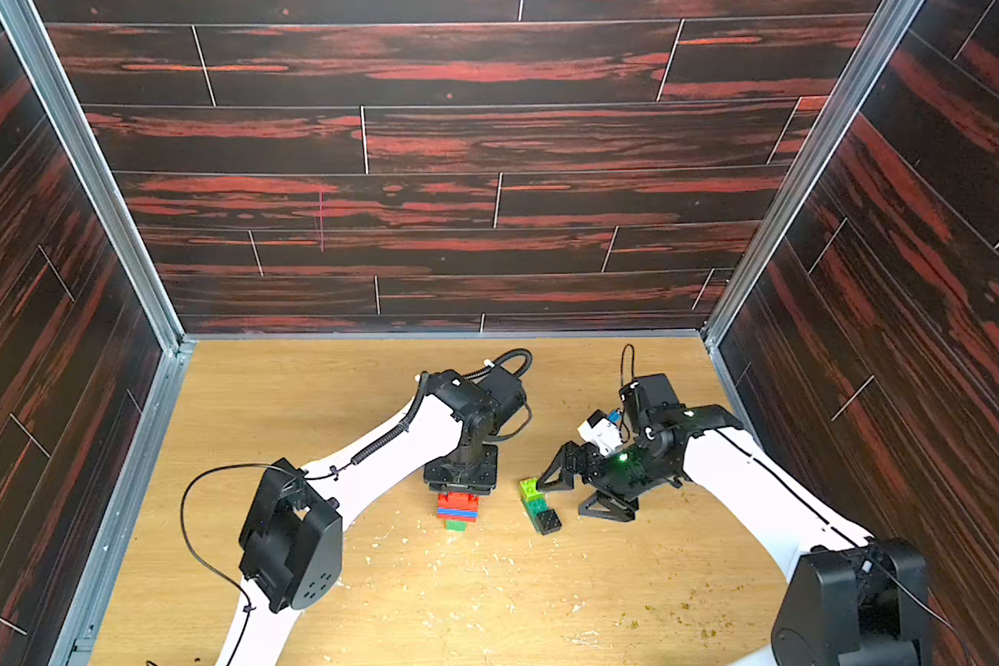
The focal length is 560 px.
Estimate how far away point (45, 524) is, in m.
0.848
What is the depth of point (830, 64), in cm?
82.7
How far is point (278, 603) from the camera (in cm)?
54.1
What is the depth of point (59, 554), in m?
0.883
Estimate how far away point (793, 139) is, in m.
0.908
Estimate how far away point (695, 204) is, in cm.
100.8
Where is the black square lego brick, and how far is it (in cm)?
(548, 521), 91.3 cm
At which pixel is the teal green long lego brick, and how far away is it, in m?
(533, 507), 0.951 m
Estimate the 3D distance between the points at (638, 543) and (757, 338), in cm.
49.6
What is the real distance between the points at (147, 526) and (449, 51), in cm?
88.3
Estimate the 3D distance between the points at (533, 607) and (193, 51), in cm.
96.0
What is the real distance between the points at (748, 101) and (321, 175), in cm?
68.0
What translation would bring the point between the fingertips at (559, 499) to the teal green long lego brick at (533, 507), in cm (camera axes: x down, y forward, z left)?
3.4, 11.0, 1.6
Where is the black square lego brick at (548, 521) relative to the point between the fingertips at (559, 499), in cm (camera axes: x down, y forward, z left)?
4.9, 7.3, -0.1
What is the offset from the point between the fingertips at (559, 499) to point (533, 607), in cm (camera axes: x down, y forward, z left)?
17.0, 2.4, 3.4
